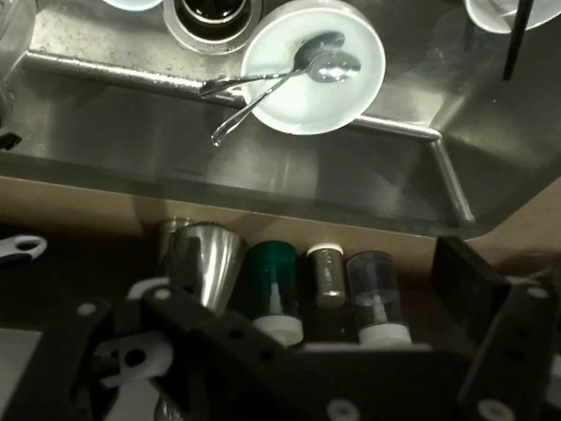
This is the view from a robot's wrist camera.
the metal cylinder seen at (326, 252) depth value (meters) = 0.543
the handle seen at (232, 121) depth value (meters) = 0.522
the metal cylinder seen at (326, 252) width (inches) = 1.5
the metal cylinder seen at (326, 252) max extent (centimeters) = 8.0
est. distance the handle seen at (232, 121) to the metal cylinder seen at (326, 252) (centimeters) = 20.1
